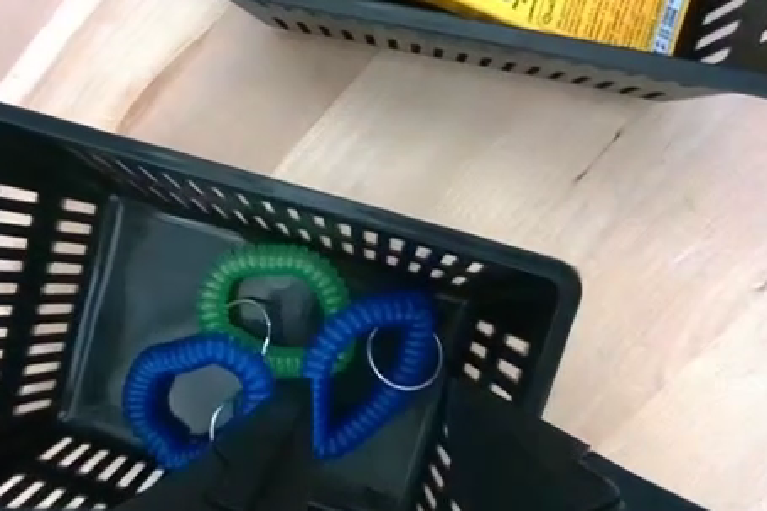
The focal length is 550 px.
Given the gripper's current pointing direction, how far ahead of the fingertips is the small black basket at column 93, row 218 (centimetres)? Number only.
8.4
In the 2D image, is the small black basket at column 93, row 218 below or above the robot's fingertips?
Above
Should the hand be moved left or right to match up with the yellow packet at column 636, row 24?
right
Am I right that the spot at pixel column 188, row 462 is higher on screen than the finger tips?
No
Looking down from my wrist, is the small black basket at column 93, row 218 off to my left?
Yes
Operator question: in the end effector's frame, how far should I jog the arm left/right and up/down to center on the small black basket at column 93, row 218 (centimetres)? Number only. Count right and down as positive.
[-8.9, -2.2]
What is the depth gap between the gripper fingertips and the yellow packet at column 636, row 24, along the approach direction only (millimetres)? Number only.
70
